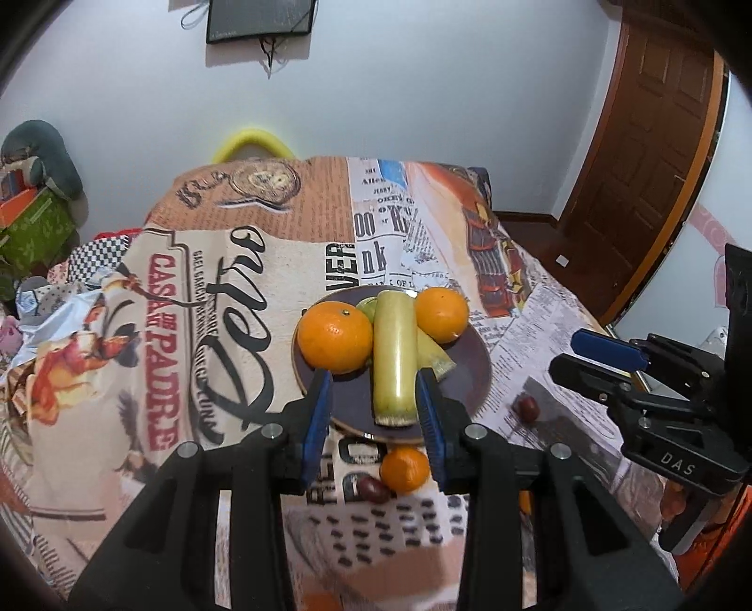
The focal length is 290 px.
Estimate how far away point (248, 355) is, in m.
0.260
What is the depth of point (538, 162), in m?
1.543
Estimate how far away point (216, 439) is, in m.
0.195
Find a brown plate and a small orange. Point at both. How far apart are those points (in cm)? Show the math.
Brown plate: pixel (468, 382), depth ~ 26.2 cm
Small orange: pixel (335, 333), depth ~ 22.9 cm
Gap in the image plane ~ 13.3 cm
Depth gap = 26.2 - 22.9 = 3.3 cm
Total distance = sqrt(gap in the image plane**2 + depth gap**2) = sqrt(13.3**2 + 3.3**2) = 13.7 cm
